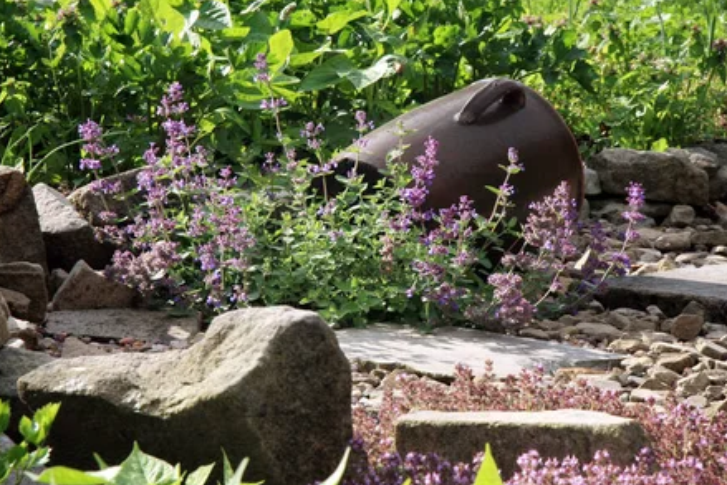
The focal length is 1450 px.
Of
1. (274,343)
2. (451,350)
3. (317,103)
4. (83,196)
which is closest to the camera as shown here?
(274,343)

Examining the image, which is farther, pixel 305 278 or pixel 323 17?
pixel 323 17

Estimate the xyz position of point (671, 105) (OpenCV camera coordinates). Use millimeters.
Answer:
(1435, -640, 6736)

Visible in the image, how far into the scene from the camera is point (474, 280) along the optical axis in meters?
4.63

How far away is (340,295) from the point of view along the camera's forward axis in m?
4.31

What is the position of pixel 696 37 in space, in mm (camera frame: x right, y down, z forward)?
(1612, -994, 7003)

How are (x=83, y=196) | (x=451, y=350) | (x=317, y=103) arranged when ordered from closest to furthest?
(x=451, y=350) → (x=83, y=196) → (x=317, y=103)

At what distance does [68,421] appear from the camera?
2873 millimetres

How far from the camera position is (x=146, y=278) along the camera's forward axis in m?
4.38

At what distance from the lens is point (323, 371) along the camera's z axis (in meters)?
2.76

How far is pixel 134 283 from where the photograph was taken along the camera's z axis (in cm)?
440

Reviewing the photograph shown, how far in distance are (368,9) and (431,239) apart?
2207 mm

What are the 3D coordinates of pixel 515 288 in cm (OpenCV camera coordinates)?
(44, 14, 422)

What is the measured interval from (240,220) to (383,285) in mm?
470

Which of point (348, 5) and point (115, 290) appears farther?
point (348, 5)

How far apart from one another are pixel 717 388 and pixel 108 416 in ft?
5.68

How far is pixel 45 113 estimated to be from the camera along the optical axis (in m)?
5.51

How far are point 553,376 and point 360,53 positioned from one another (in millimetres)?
2381

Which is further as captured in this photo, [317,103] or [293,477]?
[317,103]

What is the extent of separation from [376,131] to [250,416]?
7.89 feet

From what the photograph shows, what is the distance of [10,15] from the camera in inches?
215

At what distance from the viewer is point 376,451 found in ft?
9.64

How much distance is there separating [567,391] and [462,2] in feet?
11.0
